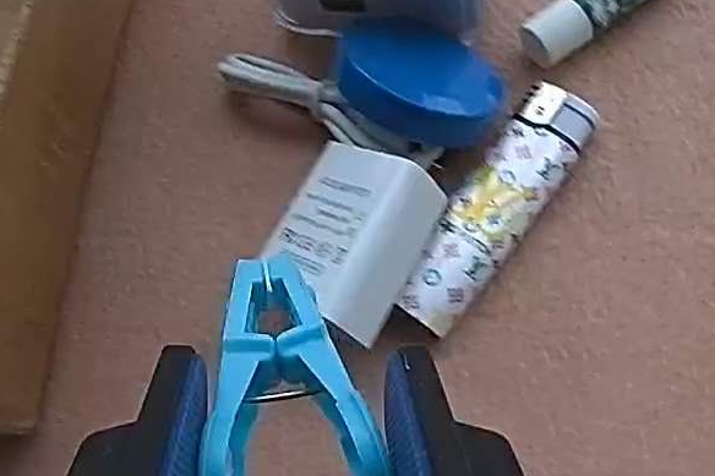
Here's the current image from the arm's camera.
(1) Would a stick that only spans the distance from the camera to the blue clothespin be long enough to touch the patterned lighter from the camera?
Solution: No.
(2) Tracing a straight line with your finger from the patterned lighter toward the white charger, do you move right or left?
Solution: Left.
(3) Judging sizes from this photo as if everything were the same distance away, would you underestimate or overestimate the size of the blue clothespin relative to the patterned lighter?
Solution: Overestimate.
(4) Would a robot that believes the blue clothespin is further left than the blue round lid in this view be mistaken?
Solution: No.
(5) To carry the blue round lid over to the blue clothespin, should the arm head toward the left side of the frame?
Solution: Yes.
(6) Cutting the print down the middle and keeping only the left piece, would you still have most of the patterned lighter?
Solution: No.
